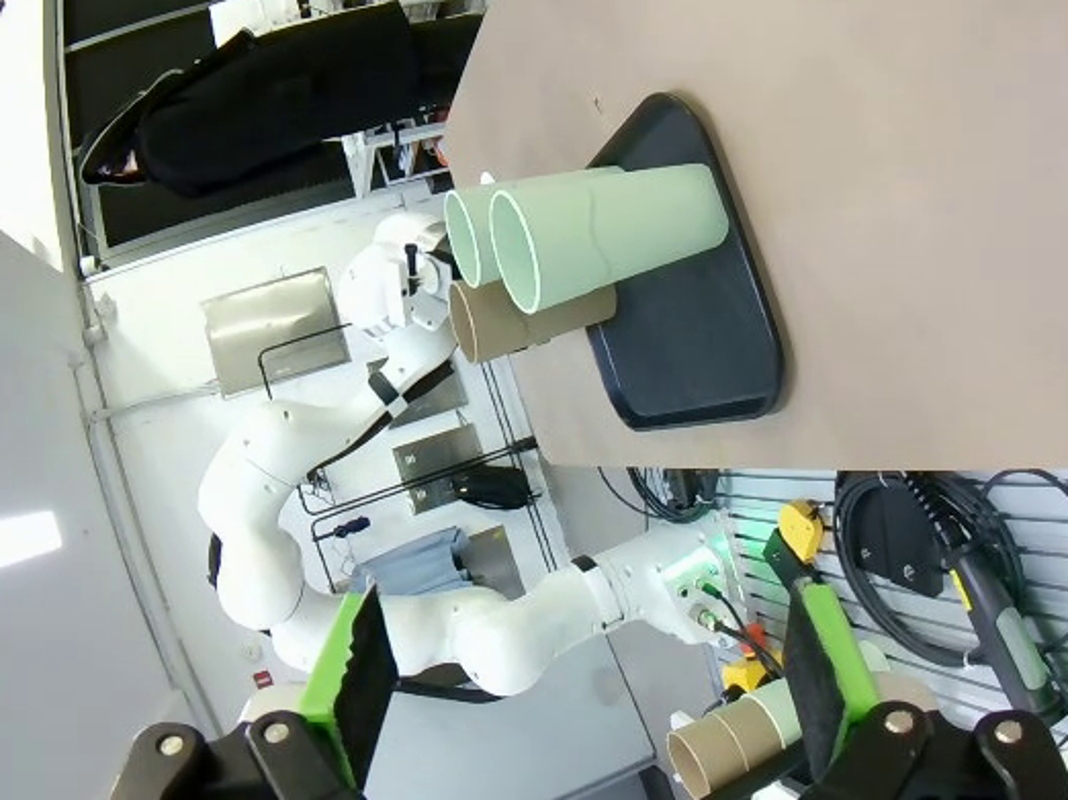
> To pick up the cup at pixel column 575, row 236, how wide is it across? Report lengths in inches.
2.8 in
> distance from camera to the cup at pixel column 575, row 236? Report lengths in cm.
47.3 cm
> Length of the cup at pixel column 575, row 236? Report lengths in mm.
169 mm
